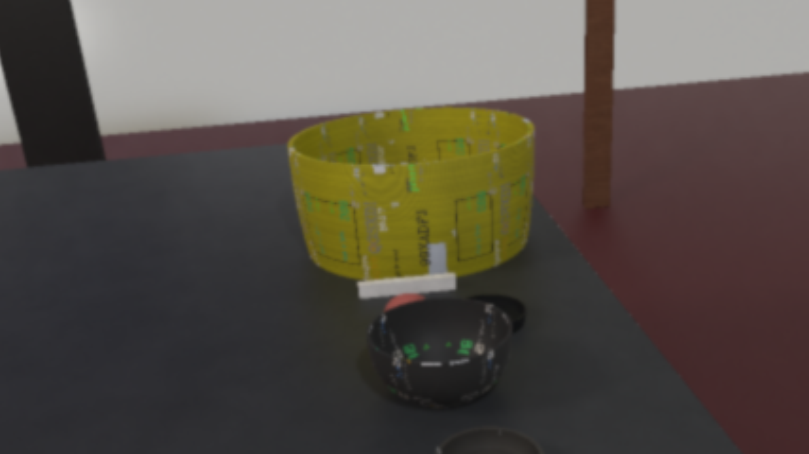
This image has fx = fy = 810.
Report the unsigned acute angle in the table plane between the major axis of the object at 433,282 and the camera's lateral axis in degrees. approximately 4°
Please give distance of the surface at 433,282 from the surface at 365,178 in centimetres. approximately 12 cm
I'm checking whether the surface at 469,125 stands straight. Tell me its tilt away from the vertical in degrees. approximately 1°
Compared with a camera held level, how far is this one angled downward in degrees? approximately 19°
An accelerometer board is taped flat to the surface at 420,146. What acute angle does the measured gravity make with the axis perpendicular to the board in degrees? approximately 88°
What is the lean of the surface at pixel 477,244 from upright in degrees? approximately 6°
